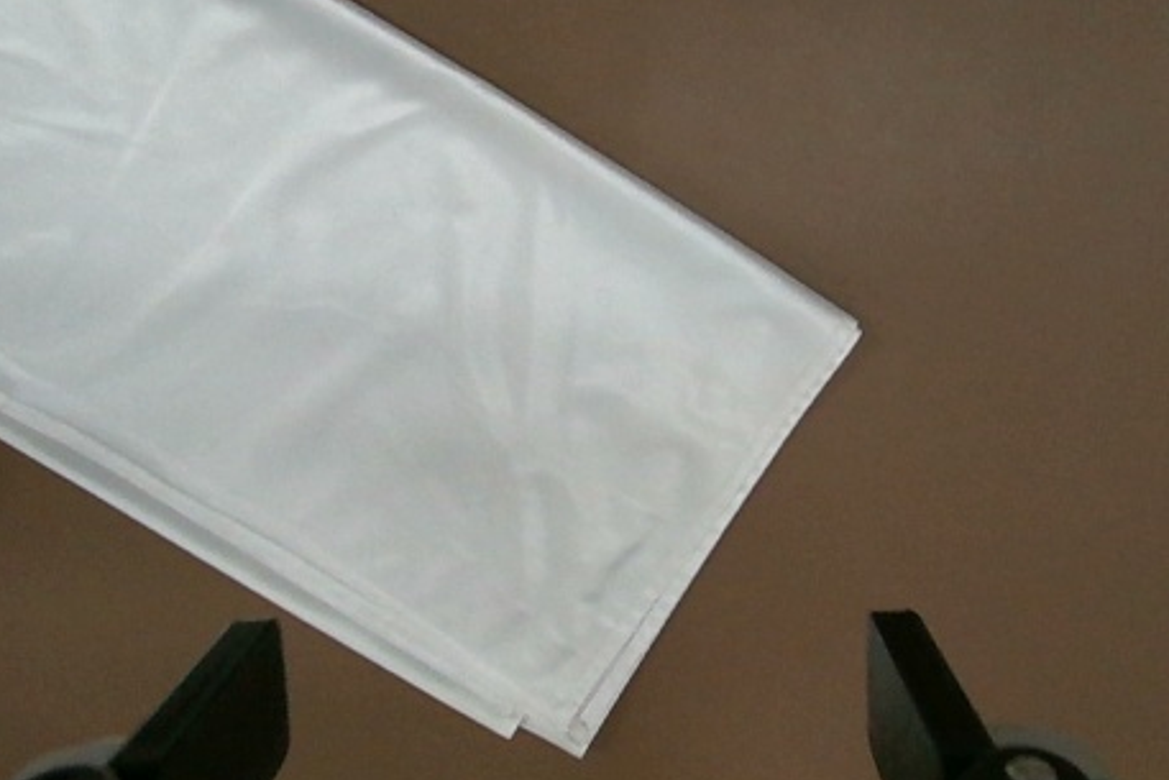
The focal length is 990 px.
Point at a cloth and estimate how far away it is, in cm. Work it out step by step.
Position in the image: (257, 292)
Endpoints: (64, 477), (347, 3)
Size in pixels = √((347 - 64)² + (477 - 3)²) = 552 px
Real size ≈ 35.6 cm
Distance = focal length × real size / size in pixels = 990 × 35.6 / 552 = 63.8 cm
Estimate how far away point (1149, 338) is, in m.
0.62
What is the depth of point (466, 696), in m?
0.64
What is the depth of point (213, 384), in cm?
63.2
